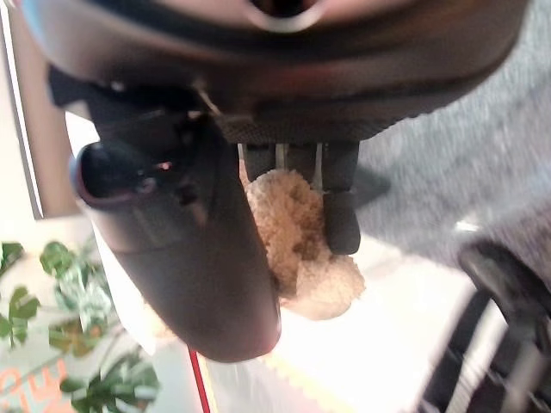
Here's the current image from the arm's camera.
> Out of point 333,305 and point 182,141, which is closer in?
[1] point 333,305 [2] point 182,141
[2] point 182,141
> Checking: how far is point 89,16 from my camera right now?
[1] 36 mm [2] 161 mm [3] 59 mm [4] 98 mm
[1] 36 mm
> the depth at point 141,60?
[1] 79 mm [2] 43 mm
[2] 43 mm
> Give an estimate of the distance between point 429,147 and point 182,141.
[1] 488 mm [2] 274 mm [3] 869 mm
[1] 488 mm
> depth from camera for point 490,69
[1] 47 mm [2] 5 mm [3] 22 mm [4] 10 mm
[1] 47 mm
